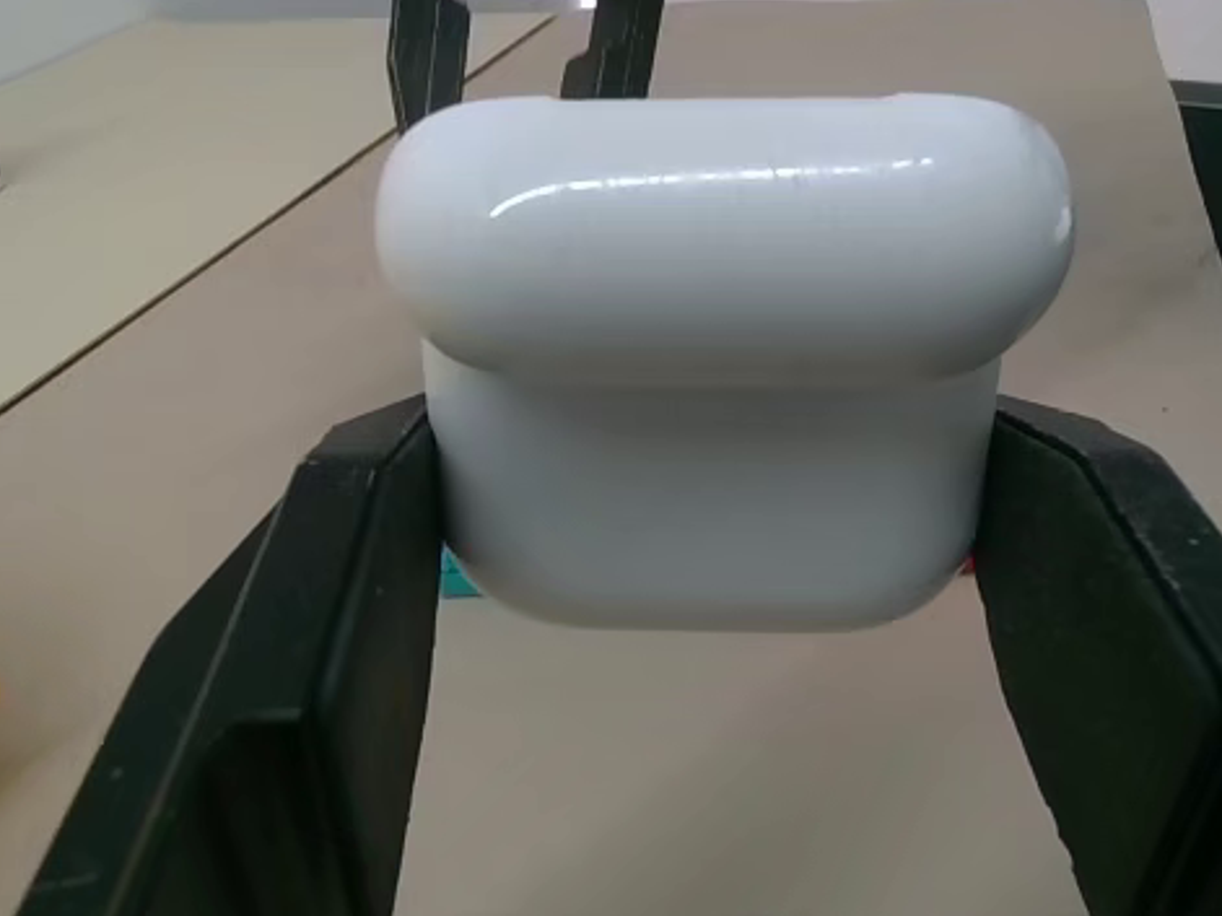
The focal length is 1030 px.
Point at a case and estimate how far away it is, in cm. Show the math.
Pixel: (719, 369)
Edge pixels: (425, 366), (1001, 362)
Span in the image = √((1001 − 425)² + (366 − 362)²) = 576 px
Real span ≈ 4.6 cm
Depth = focal length × real span ÷ span in the image = 1030 × 4.6 ÷ 576 = 8.2 cm
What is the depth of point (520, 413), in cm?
8.5
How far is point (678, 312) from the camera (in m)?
0.073
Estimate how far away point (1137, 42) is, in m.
0.543
